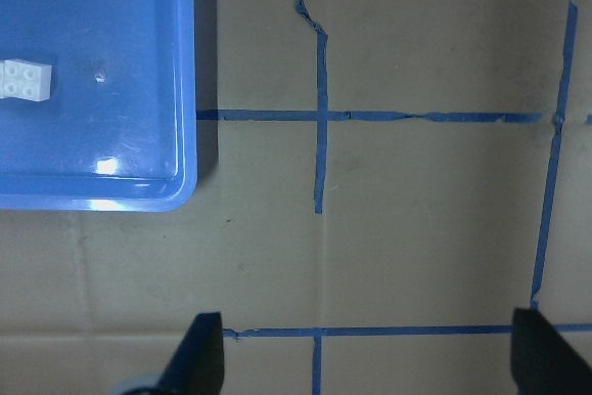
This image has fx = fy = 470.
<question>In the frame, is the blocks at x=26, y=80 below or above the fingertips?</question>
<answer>above</answer>
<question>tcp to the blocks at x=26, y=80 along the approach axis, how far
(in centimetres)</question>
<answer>27.4 cm</answer>
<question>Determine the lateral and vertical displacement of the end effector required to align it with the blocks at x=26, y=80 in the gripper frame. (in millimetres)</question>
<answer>left by 285 mm and up by 95 mm</answer>
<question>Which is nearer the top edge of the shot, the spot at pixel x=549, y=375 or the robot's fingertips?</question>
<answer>the robot's fingertips</answer>
